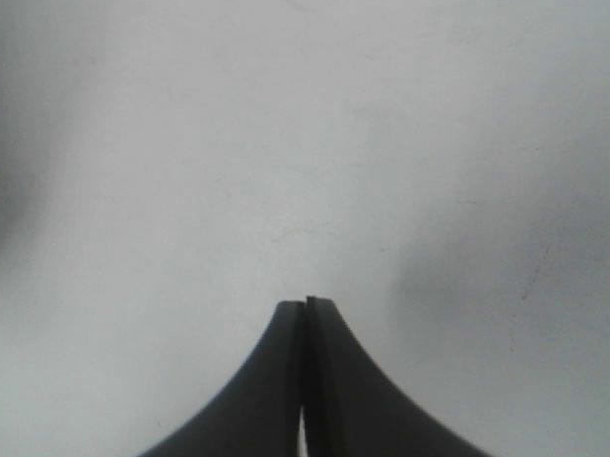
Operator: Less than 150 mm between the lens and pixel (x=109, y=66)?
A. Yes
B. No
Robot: B.
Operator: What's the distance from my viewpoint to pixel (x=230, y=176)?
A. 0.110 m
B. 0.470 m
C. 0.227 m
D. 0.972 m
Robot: C.
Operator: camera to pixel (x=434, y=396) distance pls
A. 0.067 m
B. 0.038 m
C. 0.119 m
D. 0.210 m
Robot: D.
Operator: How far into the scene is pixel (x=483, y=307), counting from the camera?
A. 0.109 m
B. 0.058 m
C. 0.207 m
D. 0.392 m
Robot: C.
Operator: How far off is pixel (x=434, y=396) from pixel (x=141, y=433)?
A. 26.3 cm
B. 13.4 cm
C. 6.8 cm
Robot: B.
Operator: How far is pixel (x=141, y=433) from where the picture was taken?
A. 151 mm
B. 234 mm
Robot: B.
